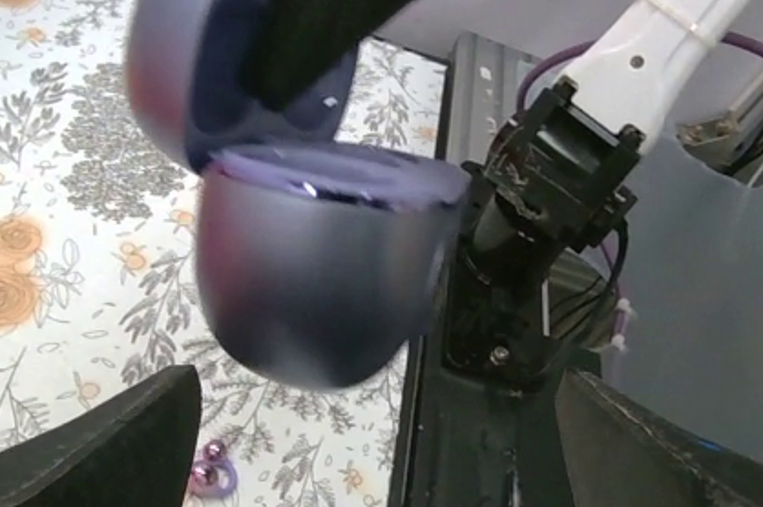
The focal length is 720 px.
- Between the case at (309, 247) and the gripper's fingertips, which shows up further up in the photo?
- The case at (309, 247).
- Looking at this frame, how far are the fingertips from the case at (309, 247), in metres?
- Approximately 0.079 metres.
